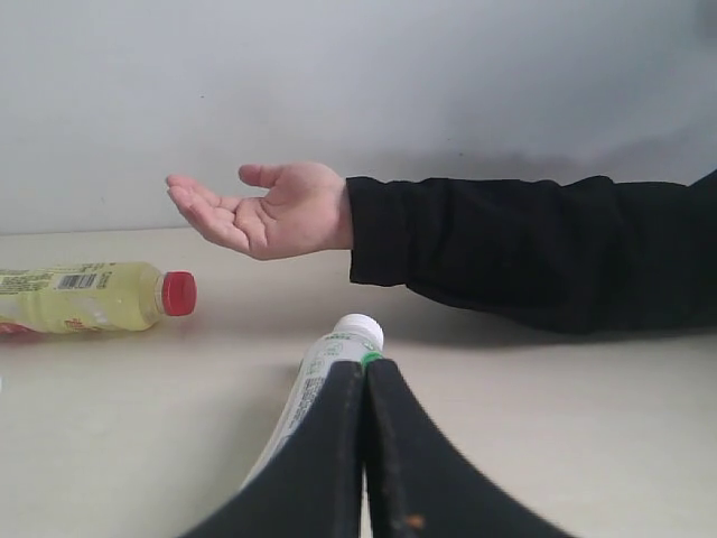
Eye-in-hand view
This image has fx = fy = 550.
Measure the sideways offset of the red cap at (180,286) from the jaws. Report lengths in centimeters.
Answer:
15.6 centimeters left
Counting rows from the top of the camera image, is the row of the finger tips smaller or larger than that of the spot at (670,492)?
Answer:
smaller
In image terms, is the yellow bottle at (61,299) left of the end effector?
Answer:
yep
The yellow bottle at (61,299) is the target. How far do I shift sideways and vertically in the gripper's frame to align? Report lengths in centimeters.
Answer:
25.2 centimeters left, 13.6 centimeters down
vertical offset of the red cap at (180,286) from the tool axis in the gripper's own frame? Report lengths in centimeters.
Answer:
13.3 centimeters down
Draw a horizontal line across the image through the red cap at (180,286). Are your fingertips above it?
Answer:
nope
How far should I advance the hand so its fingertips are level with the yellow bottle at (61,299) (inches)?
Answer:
around 13.2 inches
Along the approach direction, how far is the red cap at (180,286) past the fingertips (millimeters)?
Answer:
around 354 millimeters
